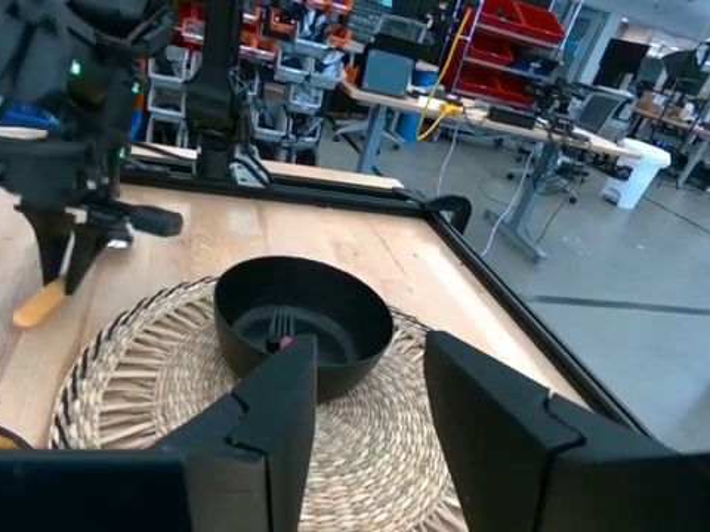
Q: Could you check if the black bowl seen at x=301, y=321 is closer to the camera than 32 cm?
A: No.
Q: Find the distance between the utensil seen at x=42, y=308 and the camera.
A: Around 40.0 cm.
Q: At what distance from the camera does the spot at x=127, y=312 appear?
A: It's roughly 43.3 cm from the lens.
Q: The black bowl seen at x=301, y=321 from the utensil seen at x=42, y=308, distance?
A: Roughly 23.7 cm in a straight line.
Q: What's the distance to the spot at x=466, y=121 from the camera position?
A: That's 250.1 cm.
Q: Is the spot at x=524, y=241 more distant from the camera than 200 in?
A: No.
